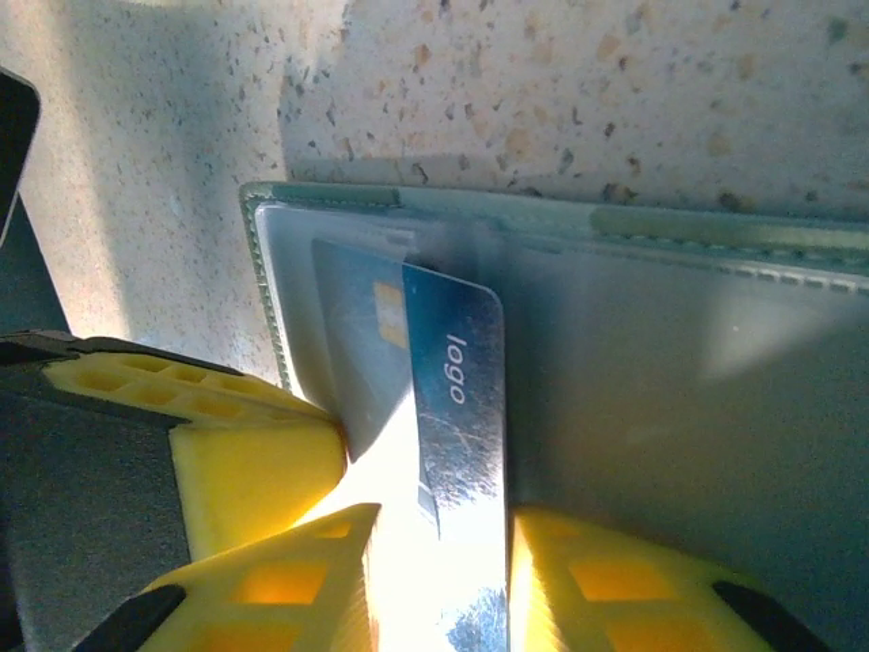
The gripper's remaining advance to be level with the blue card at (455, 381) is 0.9 cm.
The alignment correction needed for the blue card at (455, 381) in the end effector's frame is 0.2 cm to the right and 2.5 cm up.
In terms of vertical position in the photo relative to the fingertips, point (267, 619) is further down.
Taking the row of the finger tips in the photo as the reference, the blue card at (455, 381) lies above it.
